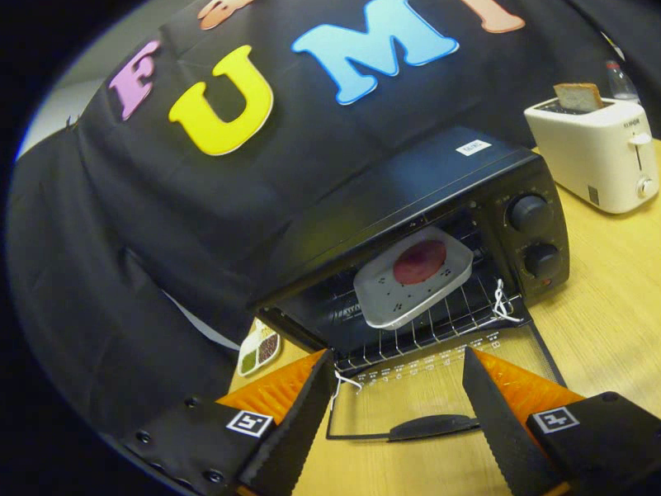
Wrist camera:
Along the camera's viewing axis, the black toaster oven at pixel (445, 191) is 18.7 centimetres out.
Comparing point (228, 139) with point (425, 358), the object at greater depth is point (228, 139).
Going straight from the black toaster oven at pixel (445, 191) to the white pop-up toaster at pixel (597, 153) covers 23.5 centimetres.
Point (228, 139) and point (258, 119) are 10.3 centimetres apart.
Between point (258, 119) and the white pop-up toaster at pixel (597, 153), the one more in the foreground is the white pop-up toaster at pixel (597, 153).
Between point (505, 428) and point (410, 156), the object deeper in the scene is point (410, 156).
